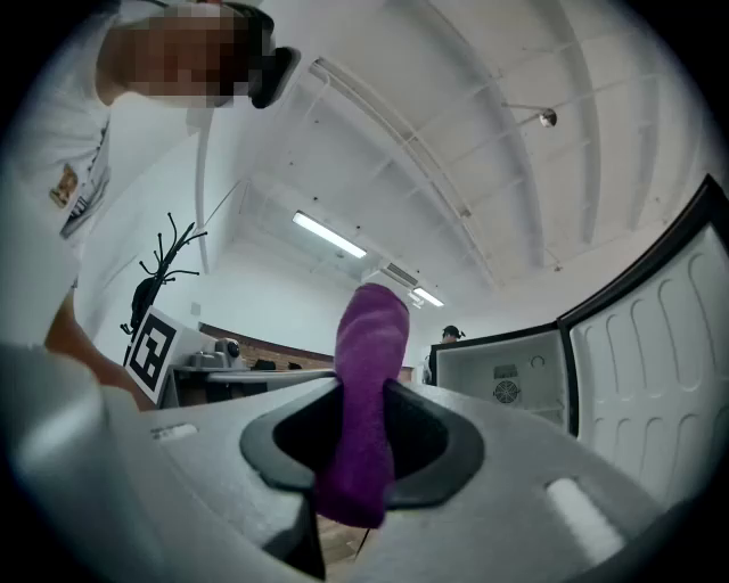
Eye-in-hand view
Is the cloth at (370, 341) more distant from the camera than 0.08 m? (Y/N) Y
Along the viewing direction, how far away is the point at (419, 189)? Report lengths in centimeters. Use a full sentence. In this image, the depth of the point at (419, 189) is roughly 234.8 cm.
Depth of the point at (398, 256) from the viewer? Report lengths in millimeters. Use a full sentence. The point at (398, 256) appears at a camera distance of 3755 mm.
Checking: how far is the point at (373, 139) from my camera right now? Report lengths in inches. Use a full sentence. The camera is separated from the point at (373, 139) by 66.5 in.
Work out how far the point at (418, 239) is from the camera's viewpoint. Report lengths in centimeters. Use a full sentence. The camera sees the point at (418, 239) at a depth of 330.5 cm.
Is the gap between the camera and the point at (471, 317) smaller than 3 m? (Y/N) N
